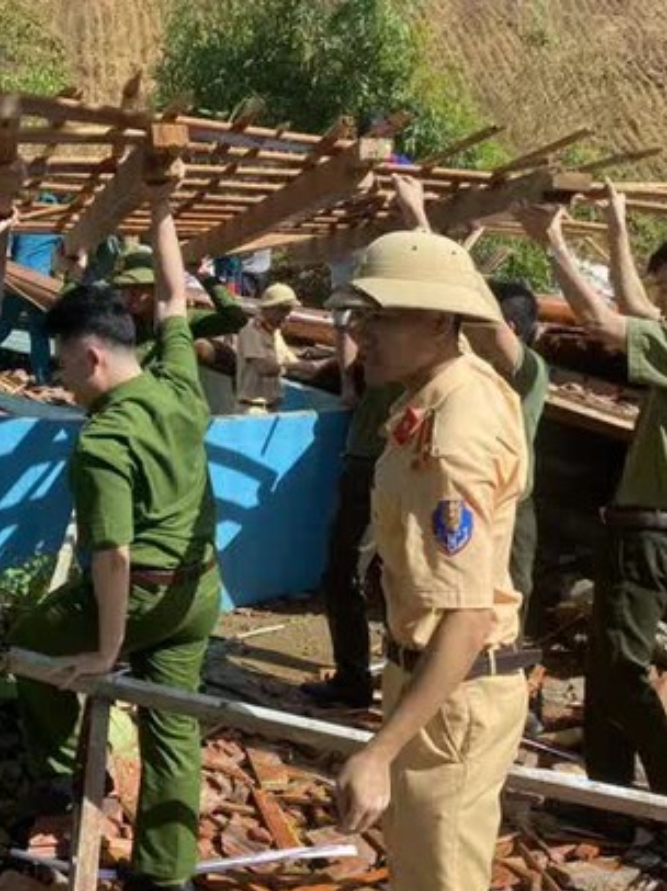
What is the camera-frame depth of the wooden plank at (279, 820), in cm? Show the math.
Edge pixels: (256, 787), (290, 847)
True size parallel to the image plane ≈ 25.5 cm
Size in the image = √((290 - 256)² + (847 - 787)²) = 69 px
Focal length ≈ 1190 px
Depth = focal length × true size / size in the image = 1190 × 25.5 / 69 = 439.8 cm
